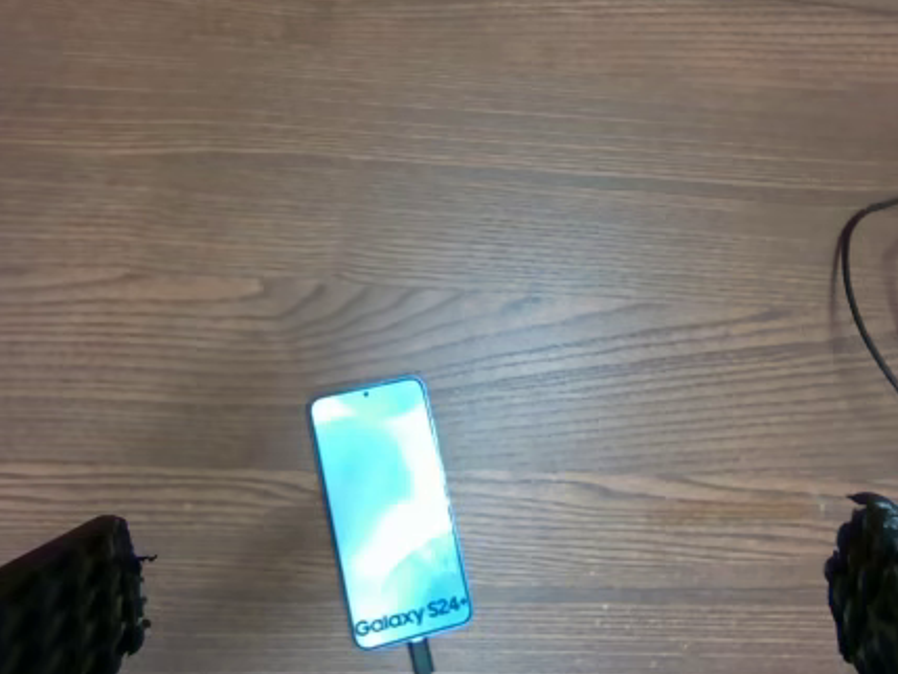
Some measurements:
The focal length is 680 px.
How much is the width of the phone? 7.5 cm
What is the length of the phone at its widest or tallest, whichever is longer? 15.9 cm
